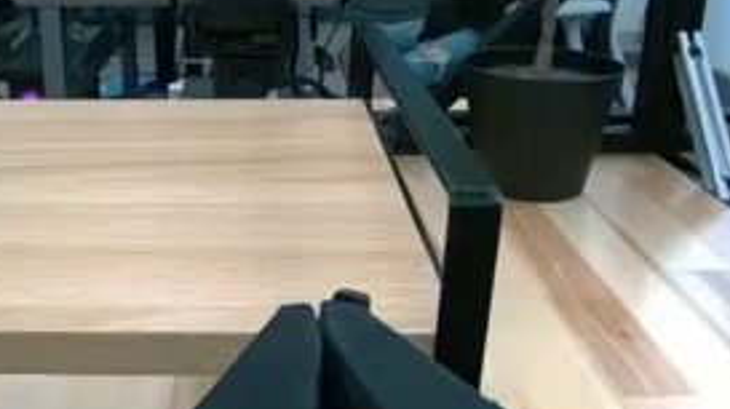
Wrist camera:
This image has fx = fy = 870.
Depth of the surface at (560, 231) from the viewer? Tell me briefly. The distance from the camera to the surface at (560, 231) is 61.8 centimetres.
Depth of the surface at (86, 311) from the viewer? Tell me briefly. The distance from the camera to the surface at (86, 311) is 19.9 centimetres.
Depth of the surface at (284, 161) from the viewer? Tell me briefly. The distance from the camera to the surface at (284, 161) is 29.0 centimetres.
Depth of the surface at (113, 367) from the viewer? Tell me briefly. The distance from the camera to the surface at (113, 367) is 19.6 centimetres.
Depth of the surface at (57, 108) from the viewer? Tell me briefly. The distance from the camera to the surface at (57, 108) is 33.2 centimetres.
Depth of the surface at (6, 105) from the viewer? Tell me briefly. The distance from the camera to the surface at (6, 105) is 33.1 centimetres.
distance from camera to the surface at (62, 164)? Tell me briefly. The surface at (62, 164) appears at a camera distance of 27.7 centimetres.
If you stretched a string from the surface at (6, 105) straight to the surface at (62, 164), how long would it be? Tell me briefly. Taking depth into account, the surface at (6, 105) and the surface at (62, 164) are 7.4 centimetres apart.
